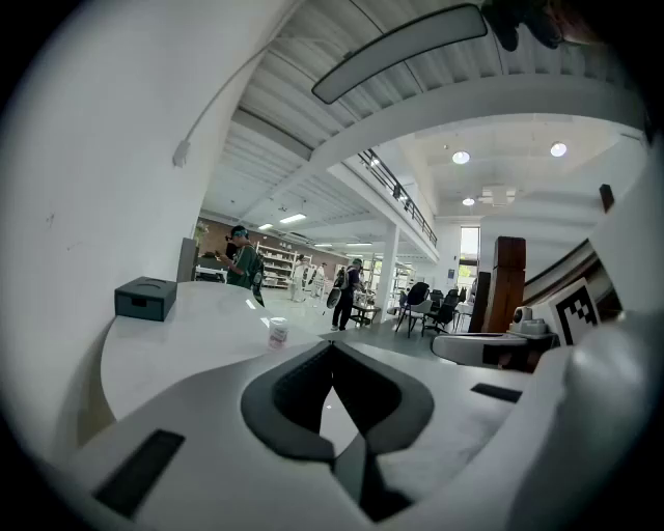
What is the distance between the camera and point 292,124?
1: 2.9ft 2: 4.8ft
2: 4.8ft
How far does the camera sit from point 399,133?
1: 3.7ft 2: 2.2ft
1: 3.7ft
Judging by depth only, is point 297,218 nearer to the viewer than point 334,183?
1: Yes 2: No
2: No
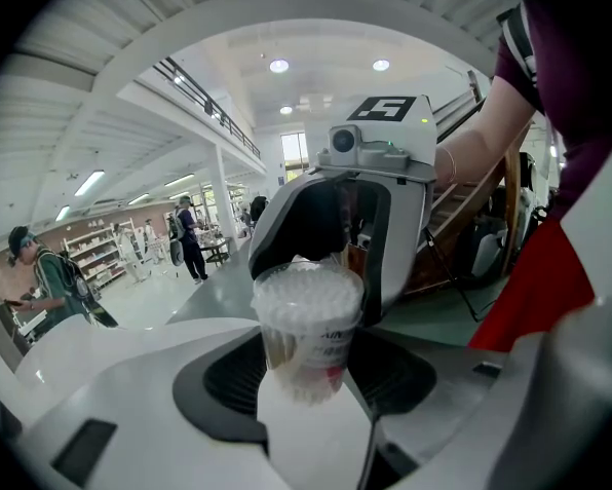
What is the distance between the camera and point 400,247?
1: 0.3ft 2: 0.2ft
2: 0.2ft
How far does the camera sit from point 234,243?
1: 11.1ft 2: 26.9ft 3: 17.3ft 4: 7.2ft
1: 11.1ft
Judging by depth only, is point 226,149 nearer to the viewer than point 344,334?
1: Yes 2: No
2: No
